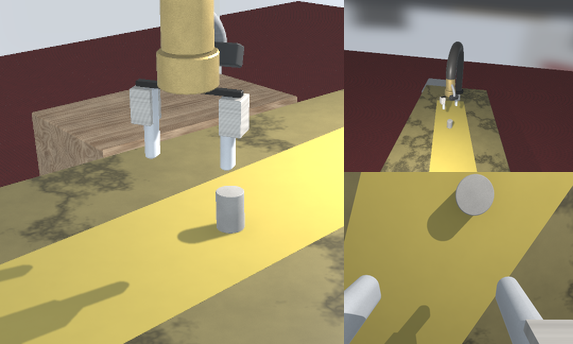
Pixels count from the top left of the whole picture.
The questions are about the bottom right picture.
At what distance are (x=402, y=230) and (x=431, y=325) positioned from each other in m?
0.147

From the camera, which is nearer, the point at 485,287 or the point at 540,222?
the point at 540,222

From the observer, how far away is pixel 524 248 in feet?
0.637

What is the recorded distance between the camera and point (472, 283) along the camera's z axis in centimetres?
21.4

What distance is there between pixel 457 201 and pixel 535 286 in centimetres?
15.6

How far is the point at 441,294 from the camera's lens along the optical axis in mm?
221

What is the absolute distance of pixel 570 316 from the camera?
230mm

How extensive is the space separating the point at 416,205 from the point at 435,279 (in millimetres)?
96

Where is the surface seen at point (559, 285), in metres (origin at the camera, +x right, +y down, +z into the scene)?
(0.135, 0.037, 0.212)

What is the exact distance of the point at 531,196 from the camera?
0.568ft

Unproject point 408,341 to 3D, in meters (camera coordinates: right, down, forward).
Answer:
(-0.080, 0.133, 0.254)

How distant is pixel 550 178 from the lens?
0.167 meters

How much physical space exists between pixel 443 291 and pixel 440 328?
6.6 centimetres

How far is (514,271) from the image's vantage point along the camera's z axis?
8.12 inches

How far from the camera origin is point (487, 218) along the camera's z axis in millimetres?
183

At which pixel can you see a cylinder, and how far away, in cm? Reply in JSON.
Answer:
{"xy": [474, 194], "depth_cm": 13.1}

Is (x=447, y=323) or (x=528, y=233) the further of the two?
(x=447, y=323)

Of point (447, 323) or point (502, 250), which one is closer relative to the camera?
point (502, 250)
